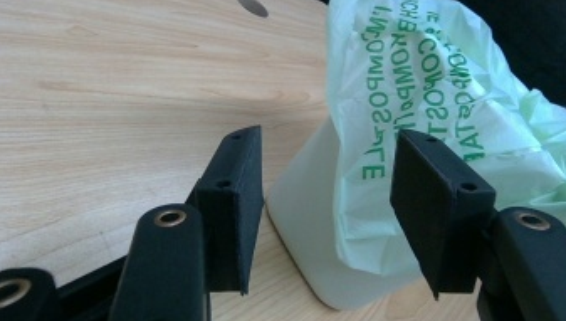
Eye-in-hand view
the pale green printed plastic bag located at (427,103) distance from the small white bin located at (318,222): 3.9 in
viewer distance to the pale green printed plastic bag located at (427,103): 6.2 in
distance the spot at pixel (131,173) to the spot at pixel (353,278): 5.7 in
